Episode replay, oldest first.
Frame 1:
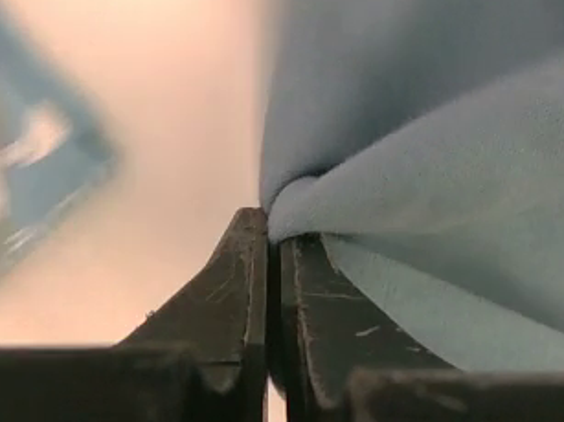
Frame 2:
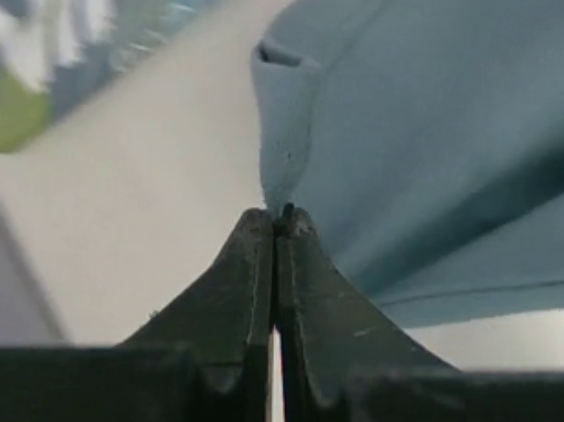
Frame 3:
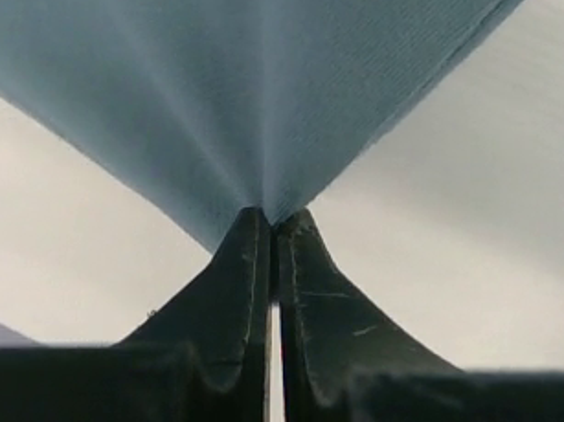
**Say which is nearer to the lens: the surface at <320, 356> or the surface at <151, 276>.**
The surface at <320, 356> is closest.

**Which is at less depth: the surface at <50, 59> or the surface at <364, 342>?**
That would be the surface at <364, 342>.

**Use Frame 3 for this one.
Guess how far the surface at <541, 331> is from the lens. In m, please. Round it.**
Somewhere near 0.25 m.

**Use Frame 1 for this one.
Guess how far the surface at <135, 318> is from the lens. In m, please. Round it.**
I'd estimate 0.37 m.

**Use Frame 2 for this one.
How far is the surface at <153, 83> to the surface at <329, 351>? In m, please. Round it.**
Straight line: 0.43 m.

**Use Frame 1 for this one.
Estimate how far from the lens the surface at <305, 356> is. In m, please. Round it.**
Maybe 0.08 m.

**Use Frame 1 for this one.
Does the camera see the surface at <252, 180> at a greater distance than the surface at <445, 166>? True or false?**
true

